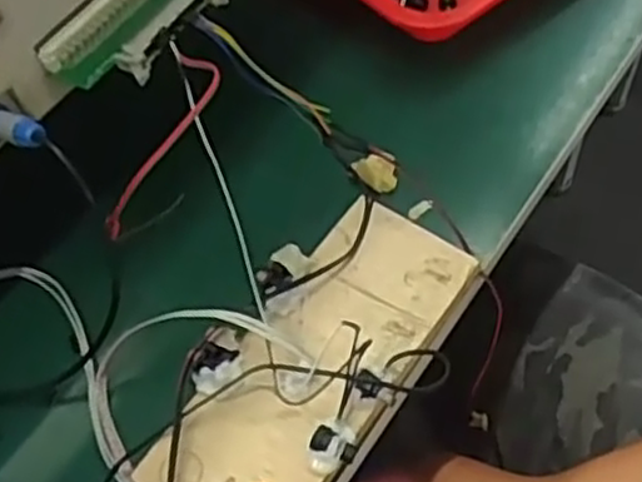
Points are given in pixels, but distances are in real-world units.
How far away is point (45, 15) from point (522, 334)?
377 mm

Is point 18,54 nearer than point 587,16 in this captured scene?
Yes

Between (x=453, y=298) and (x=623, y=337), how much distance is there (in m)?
0.19

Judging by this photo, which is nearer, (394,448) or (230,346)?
(230,346)

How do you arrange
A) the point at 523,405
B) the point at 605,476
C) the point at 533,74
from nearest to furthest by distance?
1. the point at 605,476
2. the point at 523,405
3. the point at 533,74

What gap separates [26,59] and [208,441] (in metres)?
0.21

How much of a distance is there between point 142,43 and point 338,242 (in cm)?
14.8

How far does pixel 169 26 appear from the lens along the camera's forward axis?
1.431 ft

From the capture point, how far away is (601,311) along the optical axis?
0.60m

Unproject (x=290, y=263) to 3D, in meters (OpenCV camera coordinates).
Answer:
(-0.016, 0.012, 0.468)

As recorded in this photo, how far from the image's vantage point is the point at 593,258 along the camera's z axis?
4.160 feet

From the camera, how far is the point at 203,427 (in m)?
0.43

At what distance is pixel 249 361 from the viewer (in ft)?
1.48

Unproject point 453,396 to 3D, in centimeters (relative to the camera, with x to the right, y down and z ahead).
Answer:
(9.4, 11.0, 60.5)

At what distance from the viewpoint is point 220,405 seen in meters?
0.44

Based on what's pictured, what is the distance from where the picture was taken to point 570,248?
1263 millimetres

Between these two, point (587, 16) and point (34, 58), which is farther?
point (587, 16)

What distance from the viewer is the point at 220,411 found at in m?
0.44

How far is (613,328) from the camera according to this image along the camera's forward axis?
58.8 centimetres

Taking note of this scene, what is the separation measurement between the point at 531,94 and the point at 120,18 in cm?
33.1

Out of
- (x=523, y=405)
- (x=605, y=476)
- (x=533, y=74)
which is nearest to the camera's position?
(x=605, y=476)

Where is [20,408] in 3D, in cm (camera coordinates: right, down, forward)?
(-16.0, 9.0, 47.1)

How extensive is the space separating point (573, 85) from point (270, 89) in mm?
289
